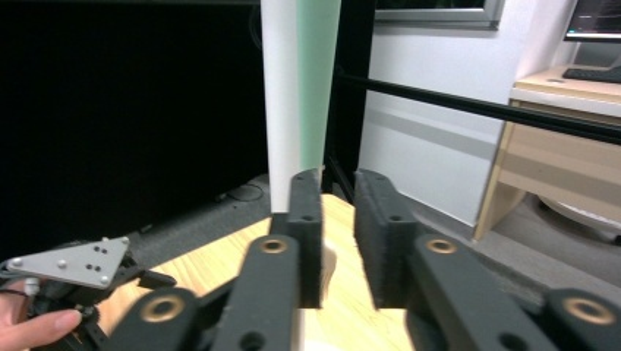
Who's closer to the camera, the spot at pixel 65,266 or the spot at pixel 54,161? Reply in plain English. Checking the spot at pixel 65,266 against the spot at pixel 54,161, the one with less depth is the spot at pixel 65,266.
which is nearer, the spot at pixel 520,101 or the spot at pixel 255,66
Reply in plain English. Of the spot at pixel 520,101 and the spot at pixel 255,66, the lower depth value goes to the spot at pixel 520,101.
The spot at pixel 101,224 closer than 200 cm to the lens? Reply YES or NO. YES.
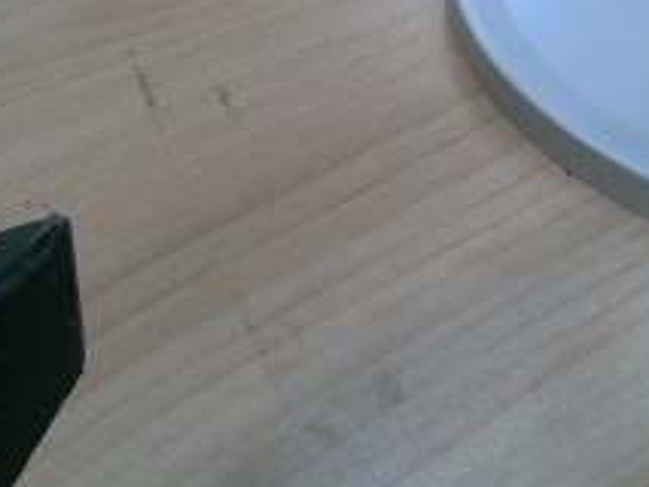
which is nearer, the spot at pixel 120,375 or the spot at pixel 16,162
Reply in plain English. Of the spot at pixel 120,375 and the spot at pixel 16,162, the lower depth value goes to the spot at pixel 120,375.
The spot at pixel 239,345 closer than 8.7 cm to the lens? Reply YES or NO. NO.
